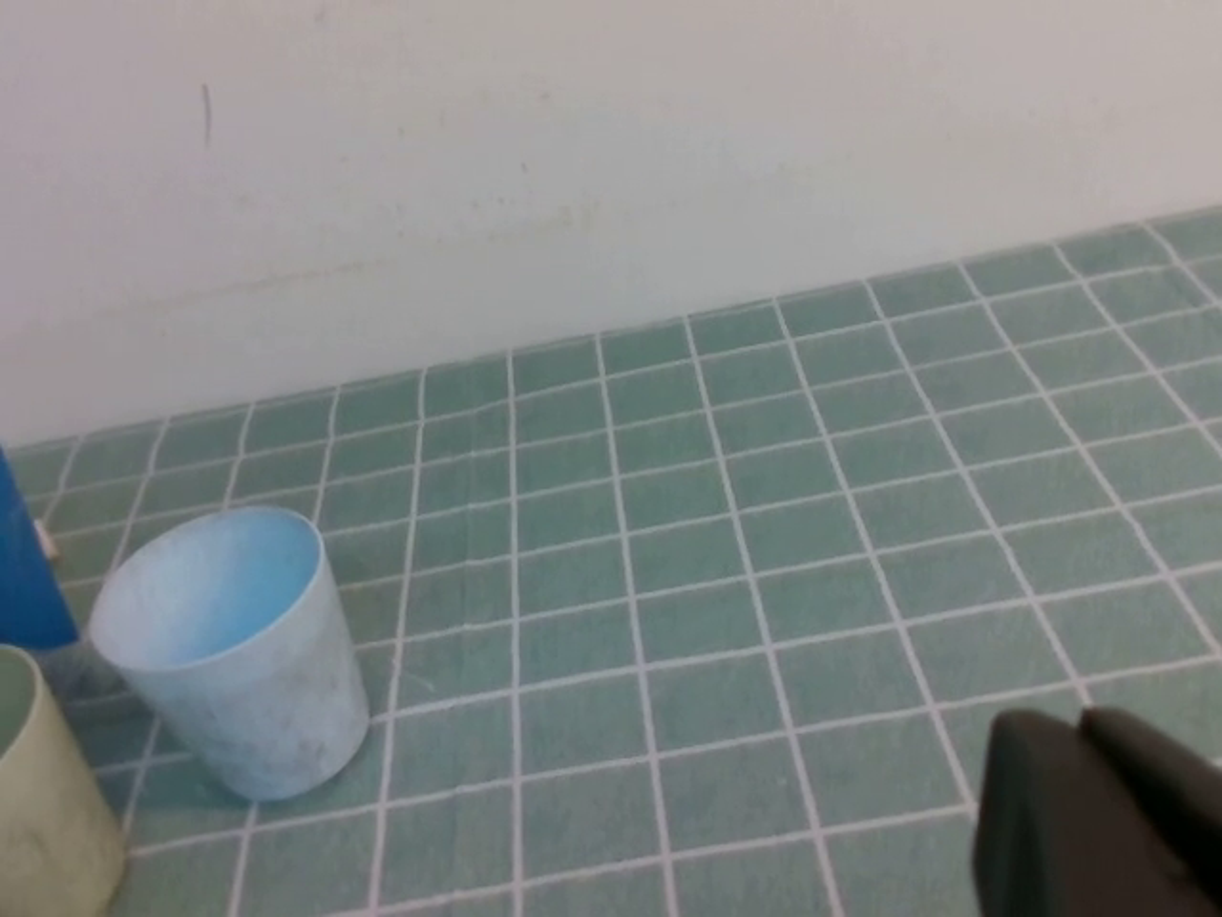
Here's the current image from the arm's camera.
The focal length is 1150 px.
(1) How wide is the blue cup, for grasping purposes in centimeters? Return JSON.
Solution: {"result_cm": 6.8}
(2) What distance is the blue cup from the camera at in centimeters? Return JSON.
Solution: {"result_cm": 34.9}
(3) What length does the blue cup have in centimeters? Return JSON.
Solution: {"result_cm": 10.0}
